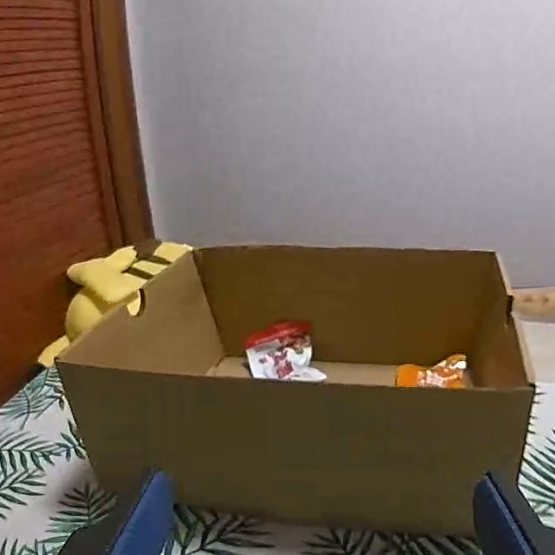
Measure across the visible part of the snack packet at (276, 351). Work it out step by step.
Physical span ≈ 6.8 cm
Opposite edges: (246, 351), (311, 351)
Span in pixels = 311 - 246 = 65 px
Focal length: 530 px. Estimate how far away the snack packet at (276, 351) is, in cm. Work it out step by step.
Distance from the camera = focal length * physical span / span in pixels = 530 * 6.8 / 65 = 55.4 cm
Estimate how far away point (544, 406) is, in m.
0.46
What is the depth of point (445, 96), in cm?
182.2
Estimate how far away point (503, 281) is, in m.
0.40
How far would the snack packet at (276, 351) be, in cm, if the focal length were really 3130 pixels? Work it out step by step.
Distance from the camera = focal length * physical span / span in pixels = 3130 * 6.8 / 65 = 327.4 cm
